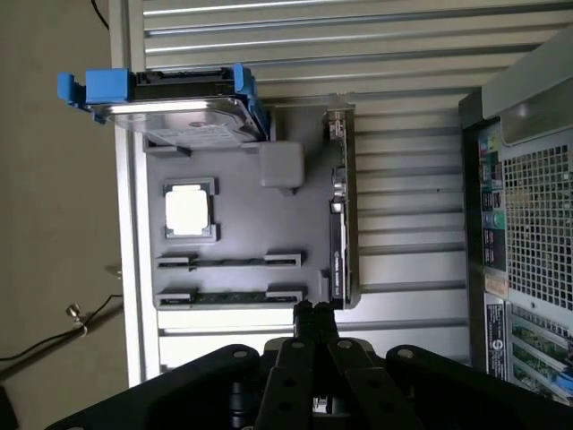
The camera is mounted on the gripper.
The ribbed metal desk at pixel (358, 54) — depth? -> 361 millimetres
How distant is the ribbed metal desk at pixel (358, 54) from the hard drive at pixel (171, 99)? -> 227 millimetres
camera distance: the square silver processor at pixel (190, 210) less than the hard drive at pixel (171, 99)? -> no
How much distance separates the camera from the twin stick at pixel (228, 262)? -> 359 millimetres
